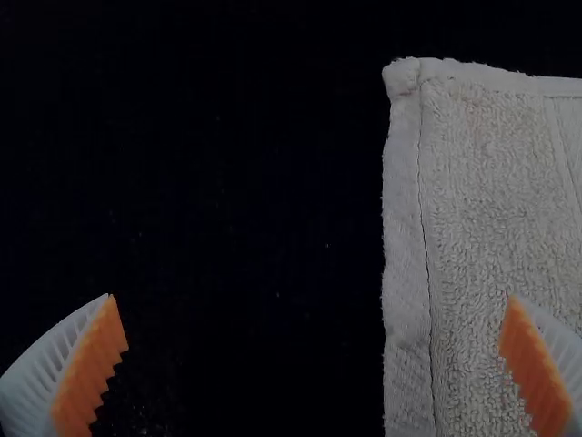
**How far away does the surface at (562, 84) sit from the point where this was shot? Tell me briefly.**
Looks like 15.5 cm.

**Please give distance of the surface at (409, 132) from the surface at (494, 404). Answer in a sentence.**
That's roughly 8.5 cm.

**Find the real distance, not the image one, between the surface at (449, 62) and the surface at (562, 84). Tell me briefly.**
roughly 4.5 cm

